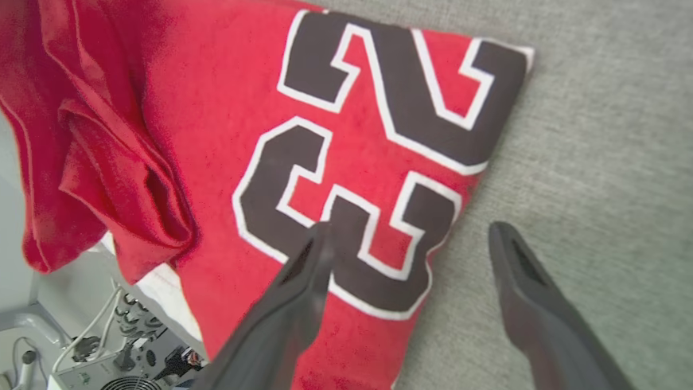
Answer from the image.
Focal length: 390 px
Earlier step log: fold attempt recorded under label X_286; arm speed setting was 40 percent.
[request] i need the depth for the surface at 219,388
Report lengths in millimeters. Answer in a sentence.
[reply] The depth is 65 millimeters.
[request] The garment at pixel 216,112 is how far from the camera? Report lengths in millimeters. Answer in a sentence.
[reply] The camera is 156 millimeters from the garment at pixel 216,112.
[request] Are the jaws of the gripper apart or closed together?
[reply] The gripper is open, with a clear gap between its two fingers.
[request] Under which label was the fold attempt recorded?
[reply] The fold attempt was recorded under label X_286.
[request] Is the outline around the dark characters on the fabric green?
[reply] No, the outline is white.
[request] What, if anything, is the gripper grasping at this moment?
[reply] Nothing appears to be grasped.
